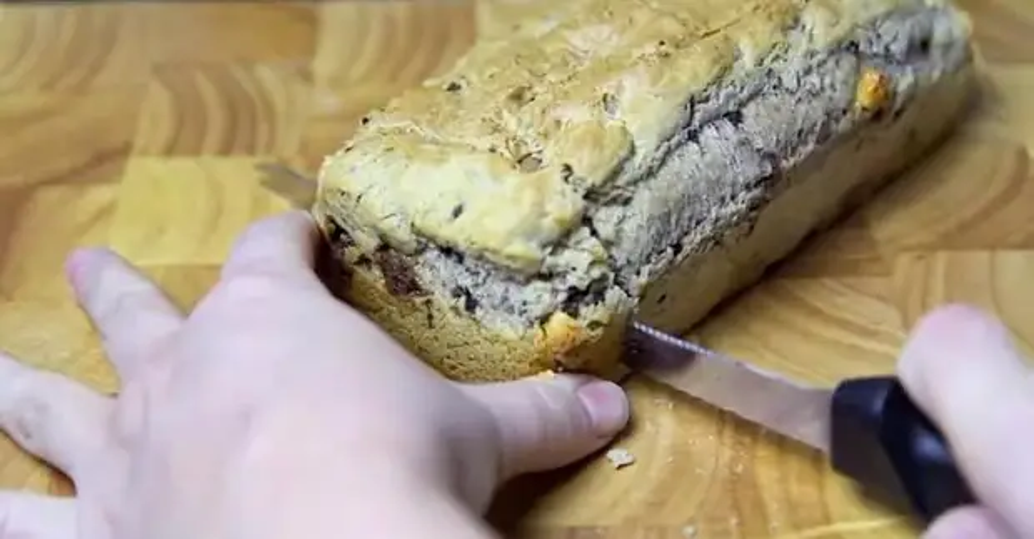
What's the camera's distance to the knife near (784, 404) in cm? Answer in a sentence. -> That's 73.2 centimetres.
